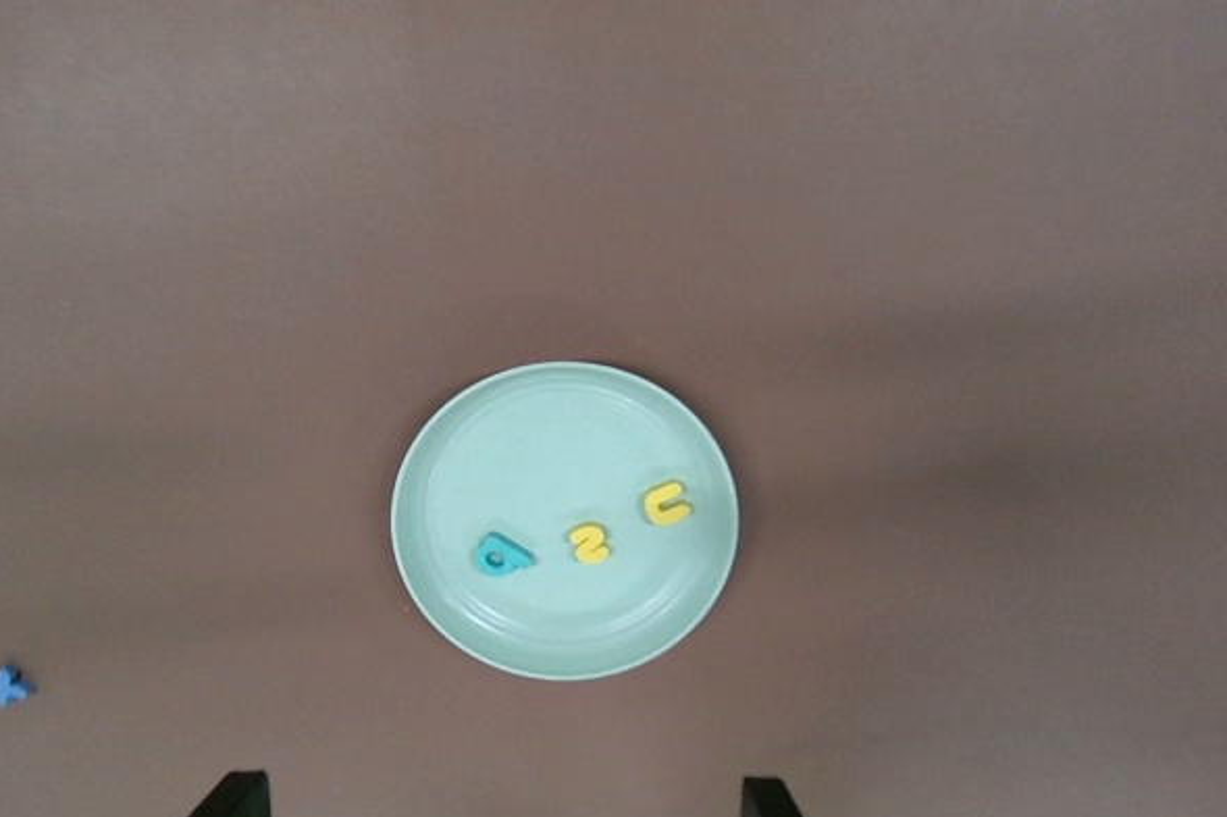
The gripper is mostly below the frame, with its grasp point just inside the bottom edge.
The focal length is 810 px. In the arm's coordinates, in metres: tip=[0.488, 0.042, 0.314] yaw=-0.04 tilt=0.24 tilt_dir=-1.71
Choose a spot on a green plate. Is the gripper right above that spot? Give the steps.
Green plate: pixel (520, 447)
Where the gripper would land: (554, 417)
Gap right in the image: about -0.019 m
Gap up in the image: about -0.018 m
Image right, in the arm's axes = (cos(yaw), sin(yaw)) = (cos(-0.04), sin(-0.04)) = (0.999, -0.040)
Image up, in the arm's axes = (-sin(yaw), cos(yaw)) = (0.040, 0.999)
Move = gap right * image right + gap up * image up = -0.019 * (0.999, -0.040) + (-0.018) * (0.040, 0.999) = (-0.020, -0.017) m
Goal = tip + move = (0.488, 0.042) + (-0.020, -0.017) = (0.468, 0.025) m
Distance to move = sqrt((-0.020)^2 + (-0.017)^2) = 0.026 m
Lined up (within 0.02 m)? 0.026 >= 0.02, so no
